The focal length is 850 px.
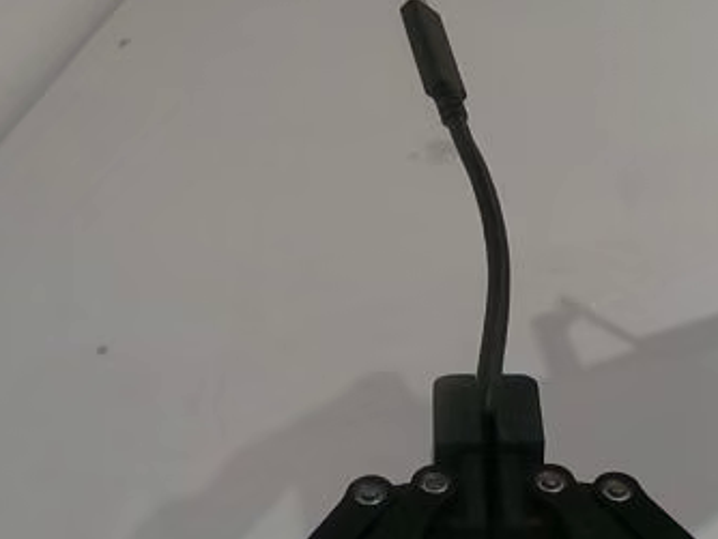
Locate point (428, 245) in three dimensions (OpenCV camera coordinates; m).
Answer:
(0.032, -0.010, 0.382)

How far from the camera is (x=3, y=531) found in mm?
346

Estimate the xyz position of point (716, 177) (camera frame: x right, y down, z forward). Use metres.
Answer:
(0.154, -0.040, 0.353)

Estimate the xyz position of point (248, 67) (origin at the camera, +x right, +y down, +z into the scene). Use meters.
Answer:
(-0.064, -0.120, 0.529)

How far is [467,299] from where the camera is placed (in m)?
0.354

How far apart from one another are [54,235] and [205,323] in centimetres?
12.0

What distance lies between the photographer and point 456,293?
358mm

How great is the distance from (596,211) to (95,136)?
0.991 feet

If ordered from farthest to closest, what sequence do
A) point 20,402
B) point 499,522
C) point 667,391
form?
1. point 20,402
2. point 667,391
3. point 499,522

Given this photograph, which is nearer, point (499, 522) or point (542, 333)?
point (499, 522)

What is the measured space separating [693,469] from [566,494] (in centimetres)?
14.7

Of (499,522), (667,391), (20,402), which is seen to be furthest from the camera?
(20,402)

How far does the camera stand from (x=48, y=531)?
341mm

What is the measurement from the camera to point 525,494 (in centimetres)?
15.1

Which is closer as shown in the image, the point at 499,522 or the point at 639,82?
the point at 499,522

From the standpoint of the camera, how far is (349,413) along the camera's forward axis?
0.337 m

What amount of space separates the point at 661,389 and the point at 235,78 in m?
0.330

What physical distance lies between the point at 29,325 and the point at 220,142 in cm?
14.1

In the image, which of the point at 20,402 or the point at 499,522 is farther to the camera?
the point at 20,402

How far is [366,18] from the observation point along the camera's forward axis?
0.525m

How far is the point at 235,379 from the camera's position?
36.7 cm

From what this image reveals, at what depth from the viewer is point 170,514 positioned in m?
0.332

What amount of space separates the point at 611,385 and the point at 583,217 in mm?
87
